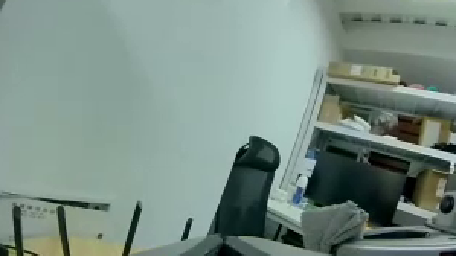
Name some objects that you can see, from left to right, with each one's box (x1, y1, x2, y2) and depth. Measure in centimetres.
1. black office chair: [210, 136, 281, 238], 119.7 cm
2. grey cloth: [300, 201, 368, 254], 16.1 cm
3. black computer monitor: [305, 152, 406, 226], 147.7 cm
4. cardboard box: [317, 94, 342, 125], 189.9 cm
5. cardboard box: [328, 62, 400, 85], 164.8 cm
6. cardboard box: [412, 169, 450, 212], 129.8 cm

